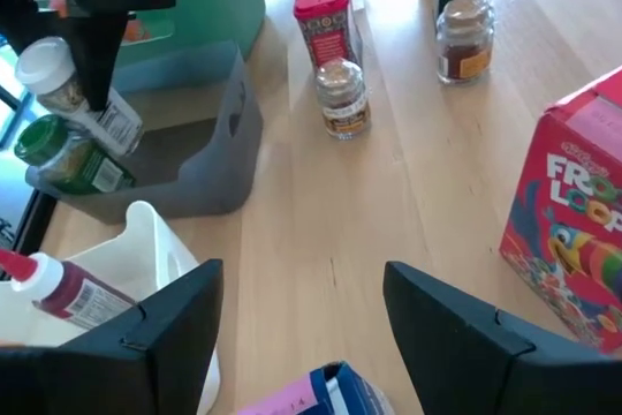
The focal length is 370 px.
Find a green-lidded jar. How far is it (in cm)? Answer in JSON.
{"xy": [59, 149], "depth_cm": 30.2}
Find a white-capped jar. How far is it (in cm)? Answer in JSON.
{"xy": [46, 74], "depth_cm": 26.7}
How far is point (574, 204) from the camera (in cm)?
15.1
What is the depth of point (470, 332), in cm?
6.6
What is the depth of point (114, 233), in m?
0.37
